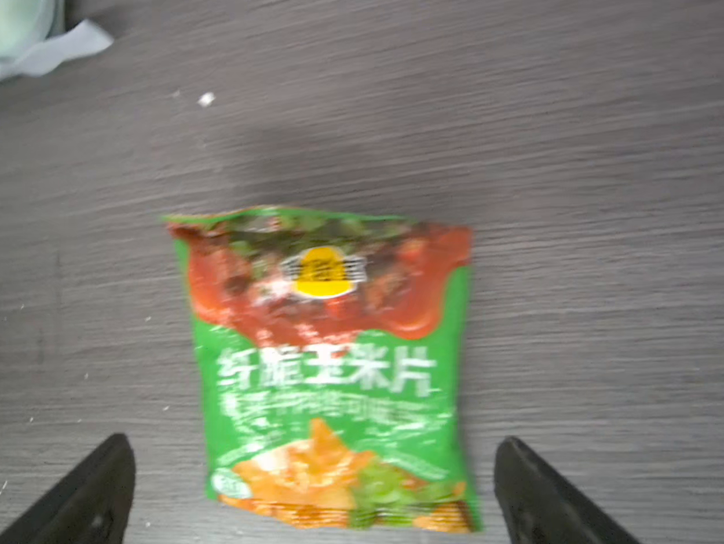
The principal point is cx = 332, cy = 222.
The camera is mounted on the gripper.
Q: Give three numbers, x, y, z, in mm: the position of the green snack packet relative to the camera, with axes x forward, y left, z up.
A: (159, -6, -51)
